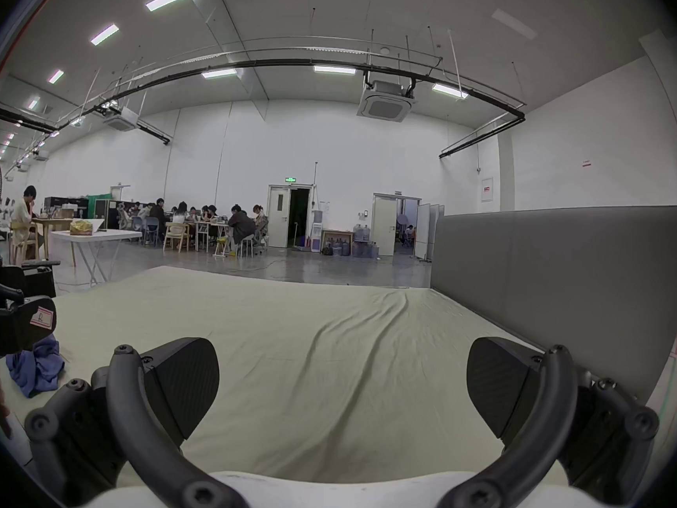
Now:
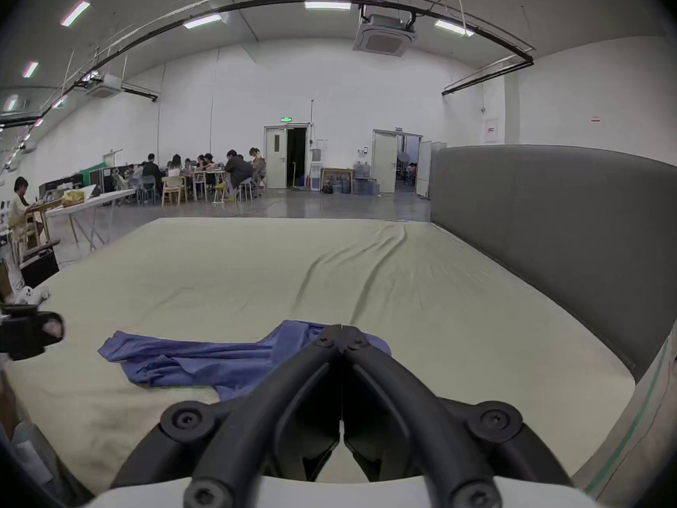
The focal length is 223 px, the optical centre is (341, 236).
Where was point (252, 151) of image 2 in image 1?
[256, 208]
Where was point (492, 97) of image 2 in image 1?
[487, 156]
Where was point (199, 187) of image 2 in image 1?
[201, 238]
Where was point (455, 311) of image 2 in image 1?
[456, 377]
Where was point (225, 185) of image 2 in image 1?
[227, 239]
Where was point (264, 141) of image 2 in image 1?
[268, 199]
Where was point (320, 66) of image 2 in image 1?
[325, 129]
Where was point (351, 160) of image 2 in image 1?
[351, 222]
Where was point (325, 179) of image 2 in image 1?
[326, 241]
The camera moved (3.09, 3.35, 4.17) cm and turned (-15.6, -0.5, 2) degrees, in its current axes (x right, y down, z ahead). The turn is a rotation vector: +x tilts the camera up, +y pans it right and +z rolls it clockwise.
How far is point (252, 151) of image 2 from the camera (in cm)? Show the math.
Same point in image 1: (256, 208)
Lens distortion: too large to triangulate
Estimated depth ≈ 530.7 cm
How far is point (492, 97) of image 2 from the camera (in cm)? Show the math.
Same point in image 1: (487, 156)
Lens distortion: too large to triangulate
Estimated depth ≈ 581.8 cm
